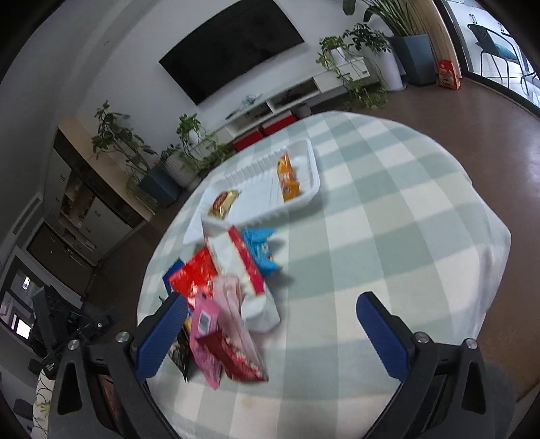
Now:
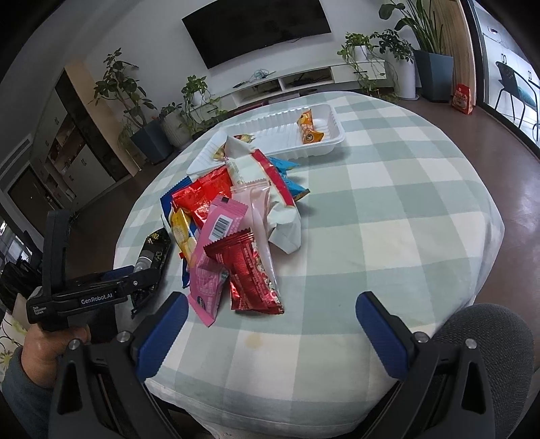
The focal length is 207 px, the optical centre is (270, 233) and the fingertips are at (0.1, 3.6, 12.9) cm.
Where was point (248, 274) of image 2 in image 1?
[229, 359]
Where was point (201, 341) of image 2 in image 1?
[210, 401]
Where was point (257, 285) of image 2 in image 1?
[238, 367]
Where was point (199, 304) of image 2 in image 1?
[204, 373]
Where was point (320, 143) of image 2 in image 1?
[294, 199]
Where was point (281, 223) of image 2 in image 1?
[250, 316]
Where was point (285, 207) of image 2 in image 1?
[255, 297]
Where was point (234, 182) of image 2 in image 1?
[215, 266]
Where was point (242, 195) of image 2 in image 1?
[218, 288]
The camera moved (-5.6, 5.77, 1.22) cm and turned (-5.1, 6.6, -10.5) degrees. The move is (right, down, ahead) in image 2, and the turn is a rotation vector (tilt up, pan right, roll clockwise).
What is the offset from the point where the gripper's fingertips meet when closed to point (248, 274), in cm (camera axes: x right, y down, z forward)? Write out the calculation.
In image 1: (229, 359)
Lens distortion: too large to triangulate
Depth by eye ≈ 14.1 cm
Right of the camera = (x - centre x) · depth / focal length = (248 - 270) · 14.1 / 207 = -1.5 cm
Down from the camera = (y - centre y) · depth / focal length = (274 - 233) · 14.1 / 207 = 2.8 cm
Offset = (right, down, depth) - fingertips = (-1.5, 2.8, 14.1) - (0.1, 3.6, 12.9) = (-1.6, -0.8, 1.2) cm
Between the fingers? maybe
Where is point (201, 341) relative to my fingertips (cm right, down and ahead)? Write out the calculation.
In image 1: (210, 401)
Lens distortion: too large to triangulate
Depth by eye ≈ 16.2 cm
Right of the camera ≈ -6.3 cm
Down from the camera ≈ 9.8 cm
Offset = (right, down, depth) - fingertips = (-6.3, 9.8, 16.2) - (0.1, 3.6, 12.9) = (-6.4, 6.2, 3.3) cm
Between the fingers? no
